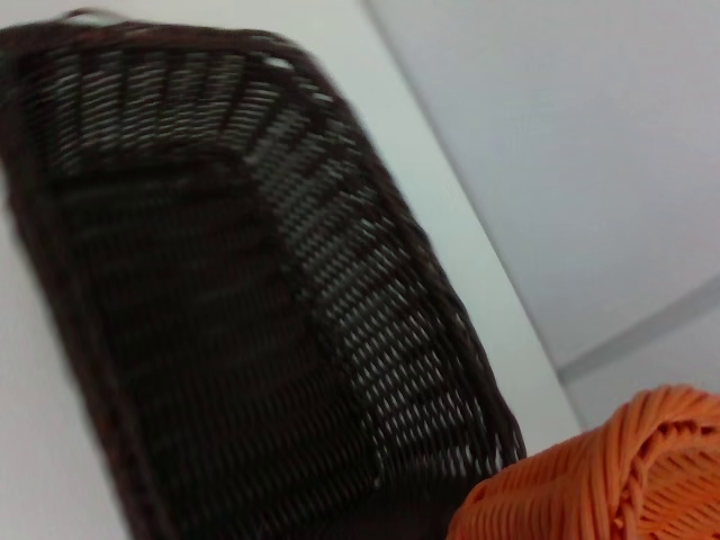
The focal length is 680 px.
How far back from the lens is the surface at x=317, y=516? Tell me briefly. Depth: 37.9 cm.
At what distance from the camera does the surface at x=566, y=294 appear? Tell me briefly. Close to 59.6 cm.
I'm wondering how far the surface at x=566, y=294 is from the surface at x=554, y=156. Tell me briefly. It comes to 11.9 cm.
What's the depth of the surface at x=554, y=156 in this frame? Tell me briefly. That's 57.8 cm.
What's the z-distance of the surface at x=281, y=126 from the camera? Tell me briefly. The depth is 45.0 cm.
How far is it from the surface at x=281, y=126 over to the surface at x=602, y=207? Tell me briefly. I get 27.4 cm.
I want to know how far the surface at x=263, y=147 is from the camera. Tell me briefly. It's about 45.9 cm away.
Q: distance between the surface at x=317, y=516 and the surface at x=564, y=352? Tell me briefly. Around 31.2 cm.
